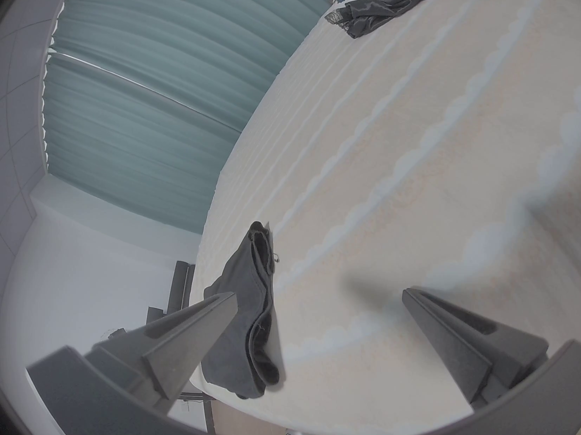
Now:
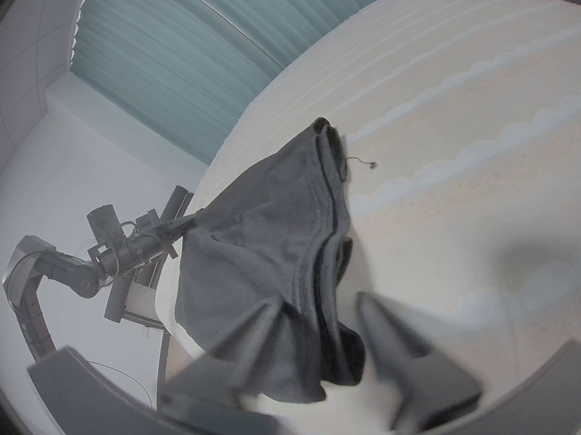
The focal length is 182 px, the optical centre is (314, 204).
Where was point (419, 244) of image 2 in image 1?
[291, 311]
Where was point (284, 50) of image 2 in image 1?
[235, 114]
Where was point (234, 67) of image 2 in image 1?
[197, 142]
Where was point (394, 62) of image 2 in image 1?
[289, 159]
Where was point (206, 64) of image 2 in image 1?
[172, 145]
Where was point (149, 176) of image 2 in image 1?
[149, 259]
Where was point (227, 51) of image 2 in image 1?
[186, 129]
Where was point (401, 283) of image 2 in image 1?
[287, 331]
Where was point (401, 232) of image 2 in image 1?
[286, 305]
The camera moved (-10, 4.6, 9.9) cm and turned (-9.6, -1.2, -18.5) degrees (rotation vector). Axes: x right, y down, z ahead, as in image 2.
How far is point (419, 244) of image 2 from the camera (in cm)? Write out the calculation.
Match in image 1: (291, 311)
Lens distortion: too large to triangulate
Estimated depth ≈ 8.2 cm
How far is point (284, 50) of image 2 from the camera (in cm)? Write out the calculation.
Match in image 1: (235, 114)
Lens distortion: too large to triangulate
Estimated depth ≈ 118.7 cm
